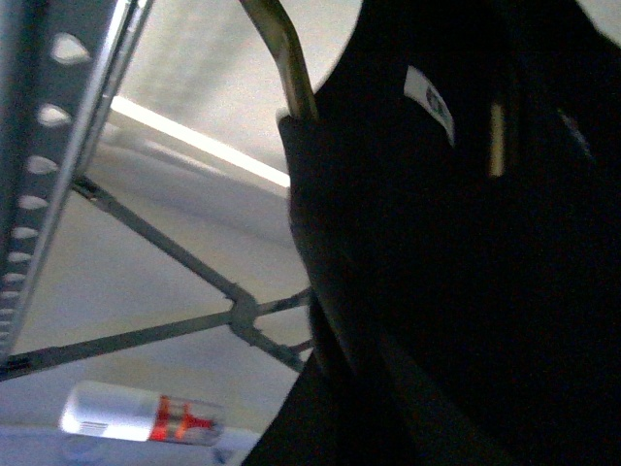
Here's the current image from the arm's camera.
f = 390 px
- Tell me the distance from the camera to the surface at (33, 158).
- About 266 mm
- Give me the depth of the surface at (10, 116).
- About 226 mm
- In this photo, does the surface at (4, 268) lie less than 900 mm from the point the shot was taken from?
- Yes
